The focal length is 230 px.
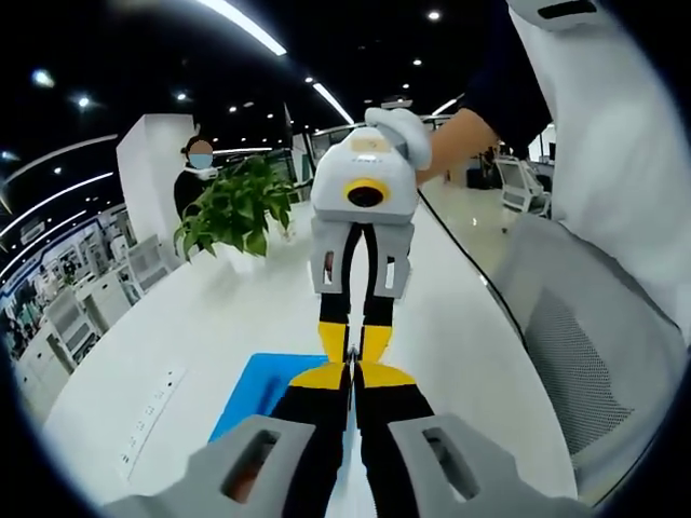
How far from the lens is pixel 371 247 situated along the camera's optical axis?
0.184m

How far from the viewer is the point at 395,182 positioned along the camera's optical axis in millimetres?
134

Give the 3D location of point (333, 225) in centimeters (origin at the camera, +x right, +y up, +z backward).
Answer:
(-1.4, 2.8, -18.2)

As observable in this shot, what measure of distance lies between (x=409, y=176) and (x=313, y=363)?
0.240 metres

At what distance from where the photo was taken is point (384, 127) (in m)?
0.139

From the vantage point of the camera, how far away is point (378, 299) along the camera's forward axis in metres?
0.167

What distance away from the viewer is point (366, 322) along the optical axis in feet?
0.532

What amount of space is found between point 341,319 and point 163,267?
2662mm

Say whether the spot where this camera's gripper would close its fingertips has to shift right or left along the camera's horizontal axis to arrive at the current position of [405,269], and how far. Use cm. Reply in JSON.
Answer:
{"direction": "right", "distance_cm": 3.9}

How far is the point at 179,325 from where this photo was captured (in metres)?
0.451

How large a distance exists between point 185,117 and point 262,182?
3561 mm

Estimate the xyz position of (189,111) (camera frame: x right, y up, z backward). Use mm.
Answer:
(-2646, 2434, -2443)

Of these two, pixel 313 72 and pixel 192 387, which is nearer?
pixel 192 387

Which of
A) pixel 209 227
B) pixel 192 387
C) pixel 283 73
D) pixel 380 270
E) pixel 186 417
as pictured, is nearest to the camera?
pixel 380 270

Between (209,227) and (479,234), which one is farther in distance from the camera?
(479,234)

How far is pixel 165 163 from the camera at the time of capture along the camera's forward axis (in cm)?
216.1

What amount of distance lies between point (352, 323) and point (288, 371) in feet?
0.480

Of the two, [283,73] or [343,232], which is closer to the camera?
[343,232]

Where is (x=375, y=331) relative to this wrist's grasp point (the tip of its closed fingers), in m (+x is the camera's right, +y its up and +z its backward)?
(0.015, 0.006, -0.044)

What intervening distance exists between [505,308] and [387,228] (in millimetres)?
322

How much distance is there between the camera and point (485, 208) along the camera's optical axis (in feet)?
11.482

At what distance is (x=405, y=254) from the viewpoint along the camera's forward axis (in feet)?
0.577

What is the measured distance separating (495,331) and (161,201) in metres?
3.408

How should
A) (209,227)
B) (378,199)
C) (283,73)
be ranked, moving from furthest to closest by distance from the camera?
(283,73), (209,227), (378,199)

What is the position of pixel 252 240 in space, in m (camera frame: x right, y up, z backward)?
(-0.265, 0.052, -0.576)

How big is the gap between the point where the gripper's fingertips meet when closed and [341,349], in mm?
44

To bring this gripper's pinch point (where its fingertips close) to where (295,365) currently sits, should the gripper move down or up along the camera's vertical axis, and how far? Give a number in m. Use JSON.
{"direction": "down", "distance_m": 0.081}
